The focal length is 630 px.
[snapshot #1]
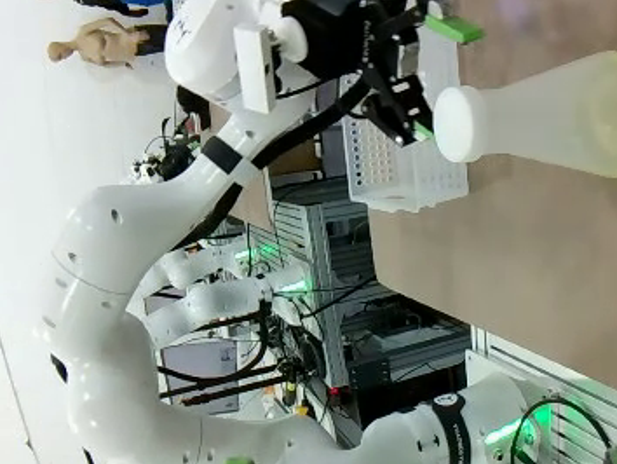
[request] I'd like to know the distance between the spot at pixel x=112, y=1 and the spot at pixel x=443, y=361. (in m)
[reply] About 3.073 metres.
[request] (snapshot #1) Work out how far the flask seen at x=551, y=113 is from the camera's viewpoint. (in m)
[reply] That's 0.400 metres.
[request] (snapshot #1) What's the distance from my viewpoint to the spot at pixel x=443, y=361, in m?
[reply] Depth: 2.226 metres.
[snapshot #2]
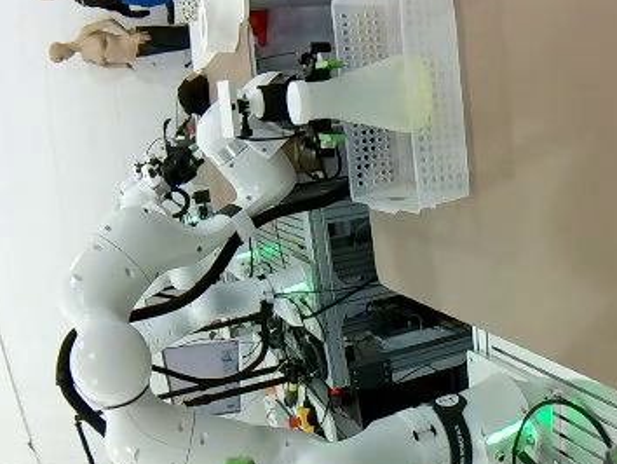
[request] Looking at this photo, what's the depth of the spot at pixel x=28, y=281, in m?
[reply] It's 4.135 metres away.
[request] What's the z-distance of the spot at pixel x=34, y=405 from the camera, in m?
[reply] Depth: 4.150 metres.
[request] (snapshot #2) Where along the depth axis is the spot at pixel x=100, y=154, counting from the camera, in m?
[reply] 4.269 metres from the camera.
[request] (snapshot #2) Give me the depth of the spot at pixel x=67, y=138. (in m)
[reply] The depth is 4.187 metres.
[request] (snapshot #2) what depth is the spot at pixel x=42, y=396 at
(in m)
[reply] That's 4.170 metres.
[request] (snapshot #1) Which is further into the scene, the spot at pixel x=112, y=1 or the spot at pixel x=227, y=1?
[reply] Probably the spot at pixel x=112, y=1.
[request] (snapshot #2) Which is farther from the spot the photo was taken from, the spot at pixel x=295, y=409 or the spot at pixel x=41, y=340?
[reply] The spot at pixel x=41, y=340 is the more distant one.
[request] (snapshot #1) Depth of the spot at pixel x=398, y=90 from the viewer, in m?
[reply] Its depth is about 0.501 metres.
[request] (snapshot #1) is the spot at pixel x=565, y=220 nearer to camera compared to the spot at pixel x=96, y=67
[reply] yes
